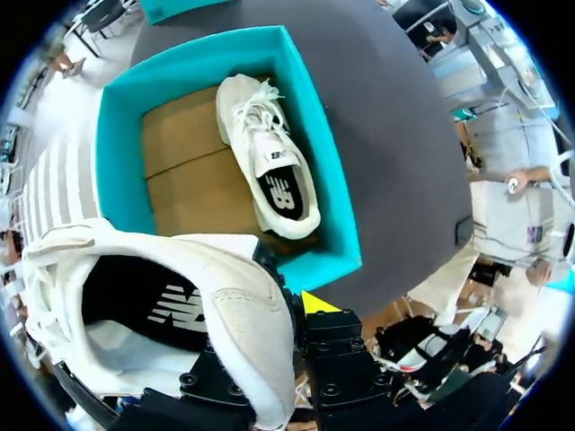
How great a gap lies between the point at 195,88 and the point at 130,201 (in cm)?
23.8

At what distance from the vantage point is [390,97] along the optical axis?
36.1 centimetres

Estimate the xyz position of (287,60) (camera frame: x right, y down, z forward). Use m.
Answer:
(0.003, -0.233, 0.206)

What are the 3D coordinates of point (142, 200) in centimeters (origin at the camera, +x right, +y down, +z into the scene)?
(-24.7, -3.3, 25.7)

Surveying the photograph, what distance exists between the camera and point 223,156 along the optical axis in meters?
0.30

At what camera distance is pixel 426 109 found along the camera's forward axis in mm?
388

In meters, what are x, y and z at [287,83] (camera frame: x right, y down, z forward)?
(0.003, -0.215, 0.243)

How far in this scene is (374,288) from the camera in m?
0.39

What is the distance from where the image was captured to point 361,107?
34.8cm

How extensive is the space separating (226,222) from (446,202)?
23.83 inches

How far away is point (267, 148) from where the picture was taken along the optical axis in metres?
0.21

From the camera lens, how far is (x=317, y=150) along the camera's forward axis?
236 millimetres

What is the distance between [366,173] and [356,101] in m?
0.17

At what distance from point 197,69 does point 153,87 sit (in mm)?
84

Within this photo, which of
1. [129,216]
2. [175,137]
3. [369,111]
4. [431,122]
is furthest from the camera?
[431,122]

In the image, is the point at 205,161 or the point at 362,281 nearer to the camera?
the point at 205,161

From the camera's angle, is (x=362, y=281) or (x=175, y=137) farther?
(x=362, y=281)

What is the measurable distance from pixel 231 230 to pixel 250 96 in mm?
221

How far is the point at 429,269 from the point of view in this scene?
0.43m

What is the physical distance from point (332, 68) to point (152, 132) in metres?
0.41

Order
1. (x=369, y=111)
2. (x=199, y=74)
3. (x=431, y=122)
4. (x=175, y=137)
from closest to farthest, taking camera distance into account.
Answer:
(x=199, y=74) → (x=175, y=137) → (x=369, y=111) → (x=431, y=122)

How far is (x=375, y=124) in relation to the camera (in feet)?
1.17

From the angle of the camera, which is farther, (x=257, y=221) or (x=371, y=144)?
(x=371, y=144)
